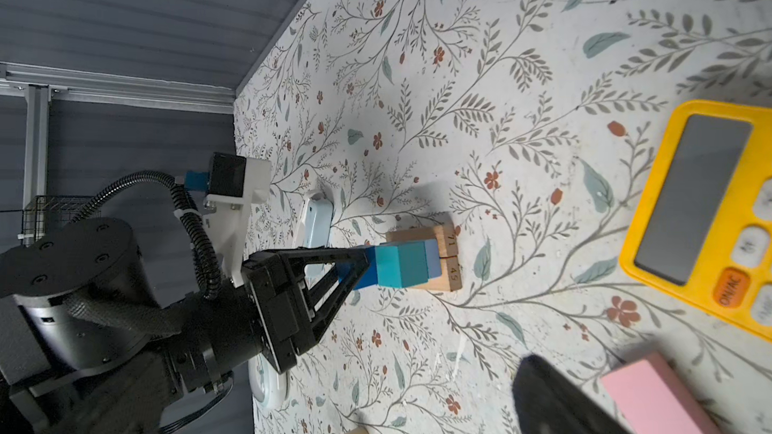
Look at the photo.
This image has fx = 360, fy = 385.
- With 12 o'clock as straight ahead, which is closer to the direction of the yellow calculator seen at (749, 237) for a viewer in front of the camera looking back at it: 3 o'clock or 9 o'clock?
A: 3 o'clock B: 9 o'clock
- B: 9 o'clock
- If someone viewed this photo upside down, would the pink block seen at (671, 423) look higher than the yellow calculator seen at (749, 237) to them?
A: no B: yes
- B: yes
- Swinging the camera to the right, is the yellow calculator seen at (749, 237) lost from view earlier or later than the middle of the current shot?
A: later B: earlier
- A: later
- If the image is read out row by row starting from the top, is the yellow calculator seen at (749, 237) reached after the pink block seen at (671, 423)?
A: no B: yes
- A: no
